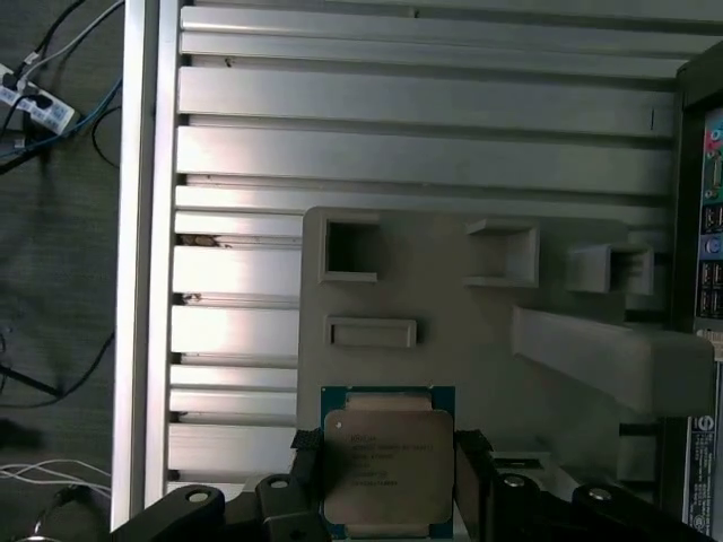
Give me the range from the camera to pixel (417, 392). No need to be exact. 16 cm
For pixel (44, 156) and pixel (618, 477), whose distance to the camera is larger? pixel (44, 156)
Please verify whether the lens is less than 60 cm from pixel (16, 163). no
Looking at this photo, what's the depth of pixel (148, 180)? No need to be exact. 30 cm
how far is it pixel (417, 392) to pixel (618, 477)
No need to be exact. 24 cm
